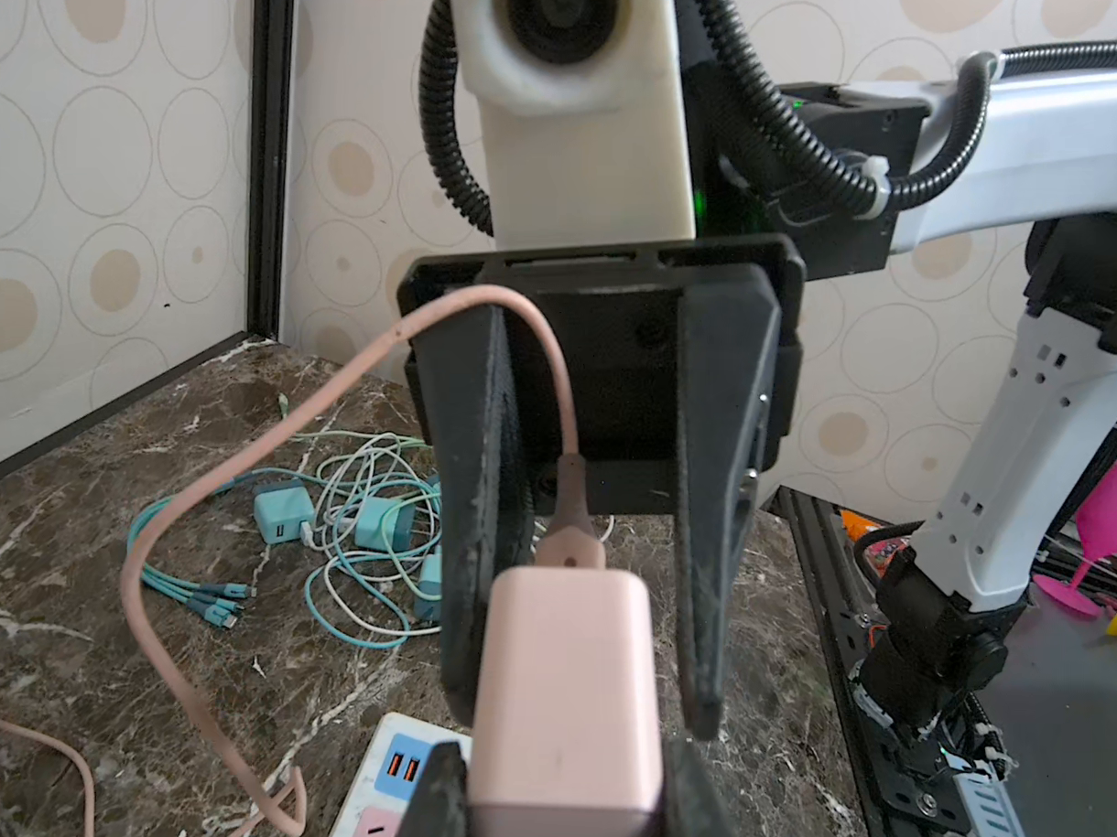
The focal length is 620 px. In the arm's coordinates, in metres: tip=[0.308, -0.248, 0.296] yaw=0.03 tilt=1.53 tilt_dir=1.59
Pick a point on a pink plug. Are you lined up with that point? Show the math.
Pink plug: at (563, 729)
Spot straight below the gripper: (560, 769)
Error right in the picture ≈ -0.003 m
Error up in the picture ≈ -0.007 m (as if seen from straight overhead; perspective puts the point's pixel above the landing spot)
Picture right, in the arm's axes = (cos(yaw), sin(yaw)) = (cos(0.03), sin(0.03)) = (1.000, 0.030)
Picture up, in the arm's axes = (-sin(yaw), cos(yaw)) = (-0.030, 1.000)
Move = error right × picture right + error up × picture up = -0.003 × (1.000, 0.030) + (-0.007) × (-0.030, 1.000) = (-0.003, -0.007) m
Target = tip + move = (0.308, -0.248) + (-0.003, -0.007) = (0.305, -0.255) m
Distance to move = √((-0.003)² + (-0.007)²) = 0.008 m
Lined up (within 0.02 m)? 0.008 < 0.02, so yes
